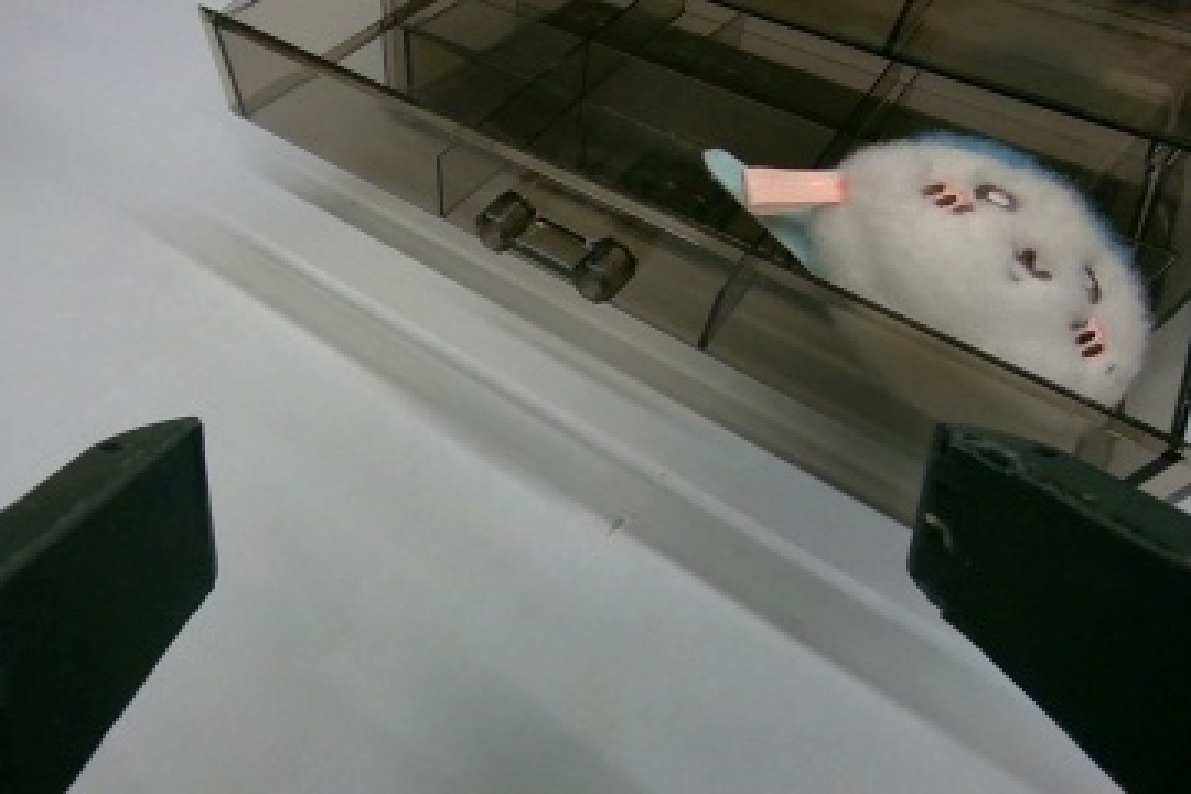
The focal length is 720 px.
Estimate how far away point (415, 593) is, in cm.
15.2
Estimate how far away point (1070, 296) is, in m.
0.119
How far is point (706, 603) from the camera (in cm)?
15.3
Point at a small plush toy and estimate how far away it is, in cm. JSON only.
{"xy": [941, 226], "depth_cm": 12.1}
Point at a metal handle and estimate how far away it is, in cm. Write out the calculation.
Position in the image: (597, 263)
Opposite edges: (483, 210), (628, 282)
Size in pixels = √((628 − 483)² + (282 − 210)²) = 162 px
True size ≈ 3.5 cm
Distance from the camera = focal length × true size / size in pixels = 720 × 3.5 / 162 = 15.6 cm
